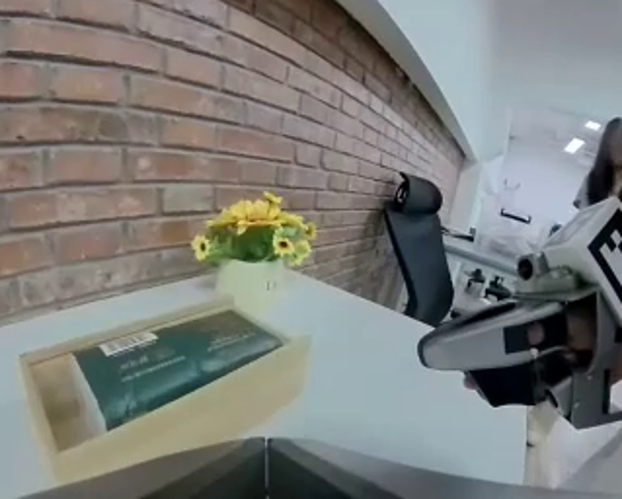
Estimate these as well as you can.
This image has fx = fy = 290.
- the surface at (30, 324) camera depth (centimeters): 30.1
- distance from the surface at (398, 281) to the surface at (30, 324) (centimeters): 193.4
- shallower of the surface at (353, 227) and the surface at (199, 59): surface at (199, 59)
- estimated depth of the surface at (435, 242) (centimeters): 141.1
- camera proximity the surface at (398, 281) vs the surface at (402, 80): surface at (402, 80)
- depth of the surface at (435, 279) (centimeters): 128.3
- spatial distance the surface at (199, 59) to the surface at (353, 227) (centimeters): 80.1
